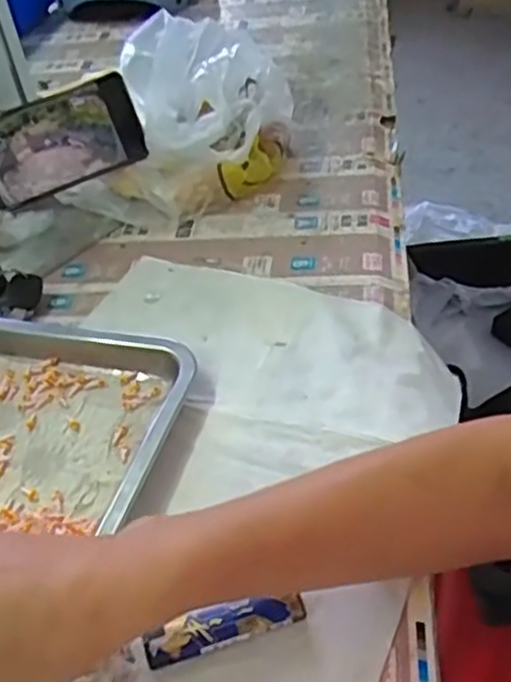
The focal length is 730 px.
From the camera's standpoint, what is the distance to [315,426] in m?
0.449

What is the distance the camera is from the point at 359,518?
322 mm

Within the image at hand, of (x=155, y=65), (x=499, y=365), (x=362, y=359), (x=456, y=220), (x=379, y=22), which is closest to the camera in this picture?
(x=362, y=359)

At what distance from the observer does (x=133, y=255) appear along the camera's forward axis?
0.621 metres

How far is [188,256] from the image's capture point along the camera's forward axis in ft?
2.010

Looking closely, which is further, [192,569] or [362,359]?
[362,359]

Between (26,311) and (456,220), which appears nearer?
(26,311)

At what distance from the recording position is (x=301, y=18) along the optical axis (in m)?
0.998

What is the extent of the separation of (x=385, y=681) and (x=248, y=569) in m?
0.089

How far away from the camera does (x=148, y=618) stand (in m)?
0.293

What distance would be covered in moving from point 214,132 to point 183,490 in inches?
12.67

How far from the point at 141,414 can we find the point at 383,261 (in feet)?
0.760

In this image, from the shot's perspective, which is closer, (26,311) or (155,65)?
(26,311)

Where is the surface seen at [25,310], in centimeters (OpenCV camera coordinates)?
(-17.5, -2.3, 56.4)

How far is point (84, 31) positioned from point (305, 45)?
328 millimetres

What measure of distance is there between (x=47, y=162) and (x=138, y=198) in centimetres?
8.8

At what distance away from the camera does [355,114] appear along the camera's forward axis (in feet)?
2.485

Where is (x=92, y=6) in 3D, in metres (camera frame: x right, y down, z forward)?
(-0.223, -0.457, 1.038)

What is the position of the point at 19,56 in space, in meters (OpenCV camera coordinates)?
(-0.206, -0.248, 0.662)

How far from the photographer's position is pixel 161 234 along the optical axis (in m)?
0.644

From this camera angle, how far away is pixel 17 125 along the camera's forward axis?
25.64 inches

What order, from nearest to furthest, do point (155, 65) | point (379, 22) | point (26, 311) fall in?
point (26, 311), point (155, 65), point (379, 22)

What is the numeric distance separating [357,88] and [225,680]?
25.30 inches
